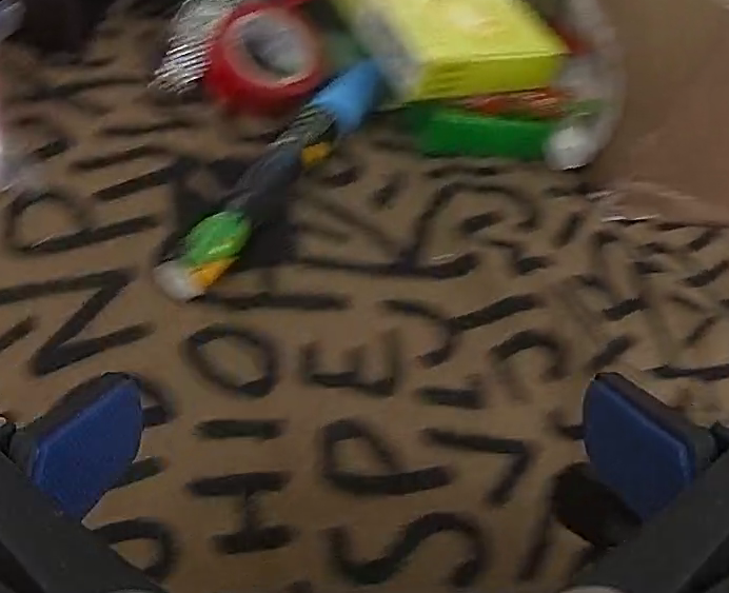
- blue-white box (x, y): can't see any blue-white box
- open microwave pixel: not in this picture
